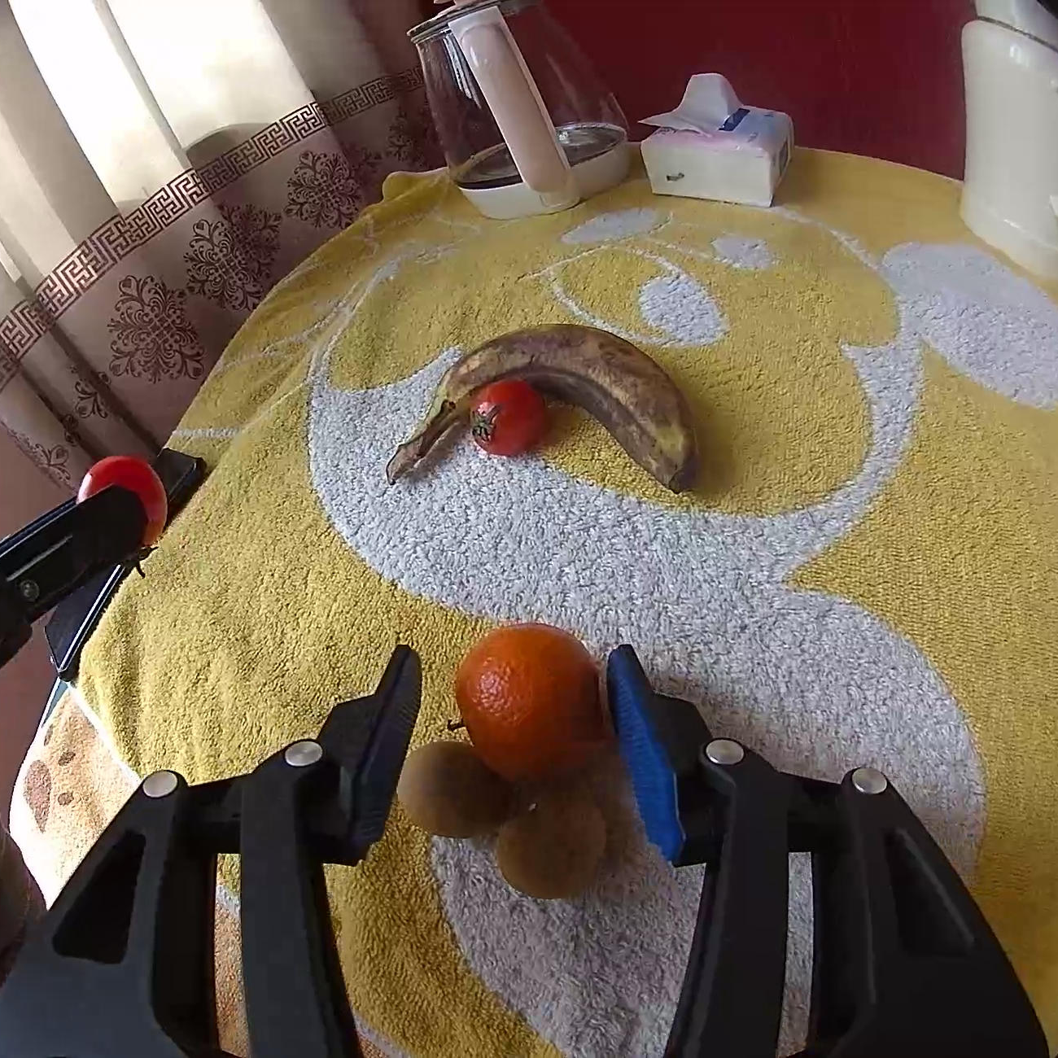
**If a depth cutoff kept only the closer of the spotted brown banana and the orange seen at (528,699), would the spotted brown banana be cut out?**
Yes.

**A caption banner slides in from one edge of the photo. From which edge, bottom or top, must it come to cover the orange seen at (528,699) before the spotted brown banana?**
Bottom.

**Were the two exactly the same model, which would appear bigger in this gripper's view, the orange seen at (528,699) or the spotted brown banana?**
The orange.

